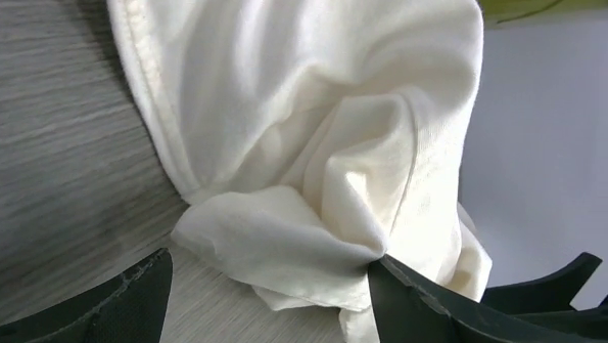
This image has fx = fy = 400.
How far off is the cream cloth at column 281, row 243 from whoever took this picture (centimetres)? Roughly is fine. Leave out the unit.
14
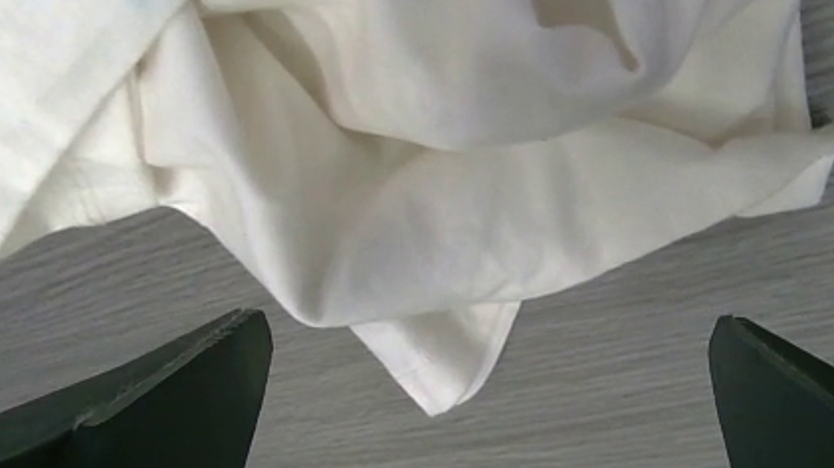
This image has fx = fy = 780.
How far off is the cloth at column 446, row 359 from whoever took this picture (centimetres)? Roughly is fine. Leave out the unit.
24
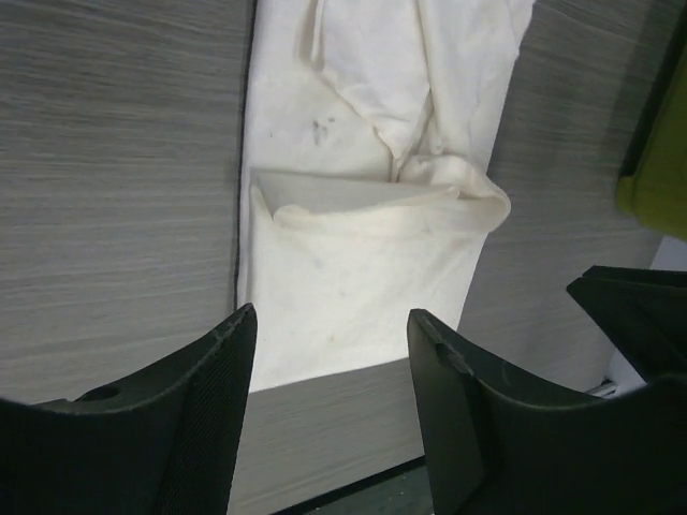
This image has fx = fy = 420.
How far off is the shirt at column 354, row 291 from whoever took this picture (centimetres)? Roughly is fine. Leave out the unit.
36
